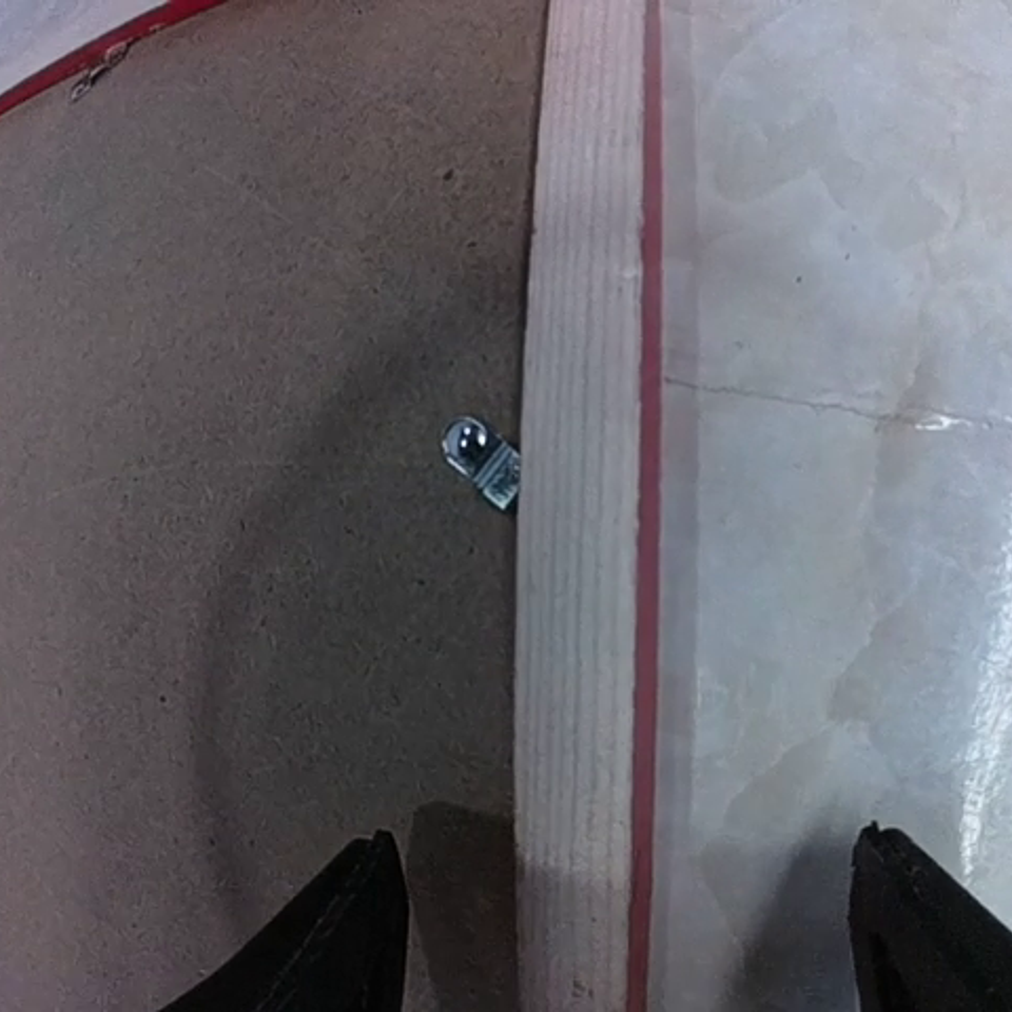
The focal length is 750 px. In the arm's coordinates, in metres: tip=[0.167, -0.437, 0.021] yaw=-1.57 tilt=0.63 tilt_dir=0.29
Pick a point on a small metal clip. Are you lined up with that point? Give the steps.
Small metal clip: at (479, 454)
Going straight down, the gripper lands at: (626, 872)
Offset right in the picture ≈ -0.022 m
Offset up in the picture ≈ 0.062 m
Picture right, in the arm's axes = (cos(yaw), sin(yaw)) = (cos(-1.57), sin(-1.57)) = (0.001, -1.000)
Picture up, in the arm's axes = (-sin(yaw), cos(yaw)) = (1.000, 0.001)
Move = offset right × picture right + offset up × picture up = -0.022 × (0.001, -1.000) + 0.062 × (1.000, 0.001) = (0.062, 0.022) m
Target = tip + move = (0.167, -0.437) + (0.062, 0.022) = (0.229, -0.415) m
Length of the move = √(0.062² + 0.022²) = 0.066 m
Lined up (within 0.02 m)? 0.066 ≥ 0.02, so no
